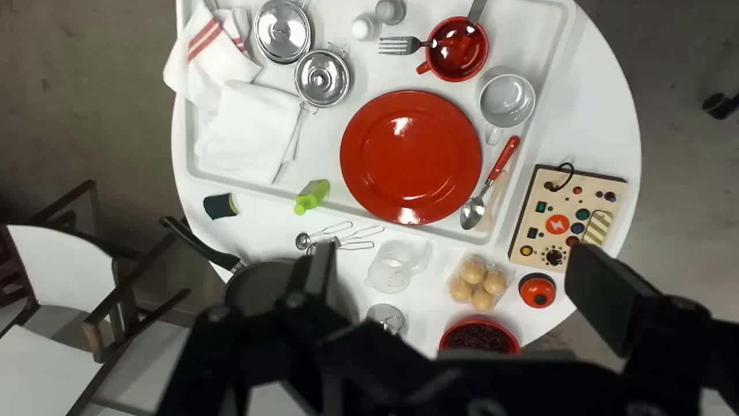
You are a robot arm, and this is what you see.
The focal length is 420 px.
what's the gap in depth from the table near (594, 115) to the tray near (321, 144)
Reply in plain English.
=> Behind the table near (594, 115), at a greater camera distance, sits the tray near (321, 144), by 0.123 m.
